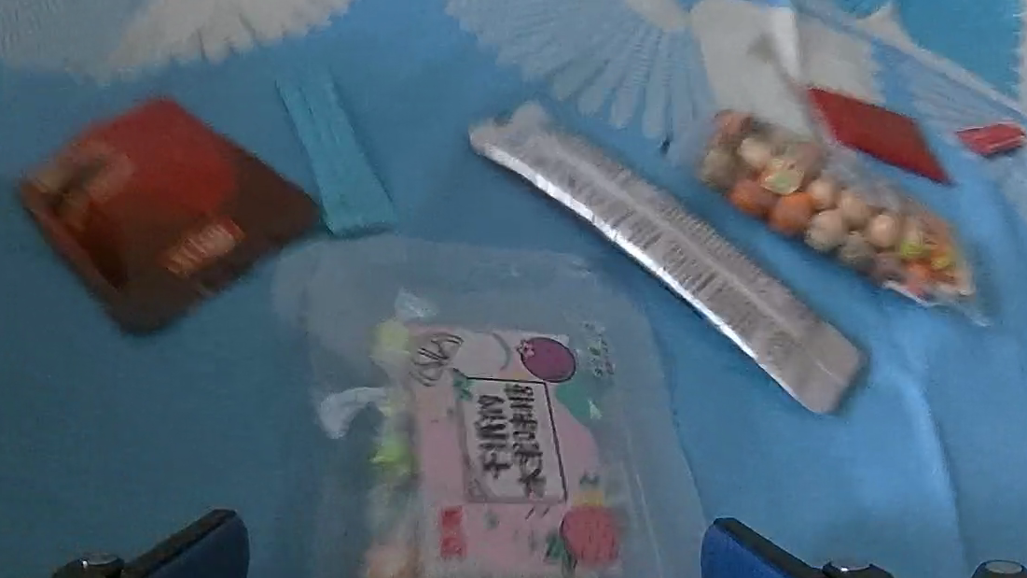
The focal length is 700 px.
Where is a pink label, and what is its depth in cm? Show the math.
Position in the image: (506, 447)
Opposite edges: (418, 459), (595, 441)
Size in pixels = sqrt((595 - 418)^2 + (459 - 441)^2) = 178 px
Physical size ≈ 4.8 cm
Depth = focal length * physical size / size in pixels = 700 * 4.8 / 178 = 18.9 cm
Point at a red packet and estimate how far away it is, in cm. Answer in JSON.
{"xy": [159, 211], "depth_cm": 22.0}
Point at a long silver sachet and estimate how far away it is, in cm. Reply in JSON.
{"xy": [744, 304], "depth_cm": 21.9}
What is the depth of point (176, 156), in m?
0.239
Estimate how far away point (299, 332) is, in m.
0.197
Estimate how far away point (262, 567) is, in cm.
15.5
